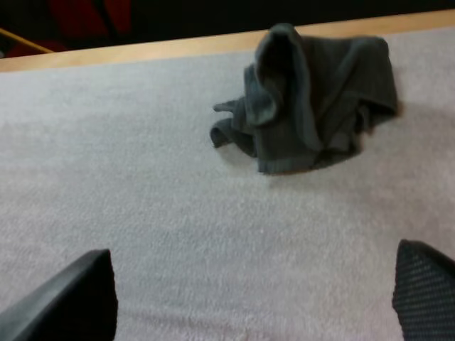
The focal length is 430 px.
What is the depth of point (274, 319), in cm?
42.2
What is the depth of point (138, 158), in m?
0.627
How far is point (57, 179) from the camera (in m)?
0.648
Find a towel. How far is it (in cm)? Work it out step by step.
Position in the image: (313, 99)
Edge pixels: (244, 93), (392, 115)
Size in pixels = √((392 - 244)² + (115 - 93)²) = 150 px
Physical size ≈ 18.5 cm
Depth = focal length · physical size / size in pixels = 430 · 18.5 / 150 = 53.0 cm
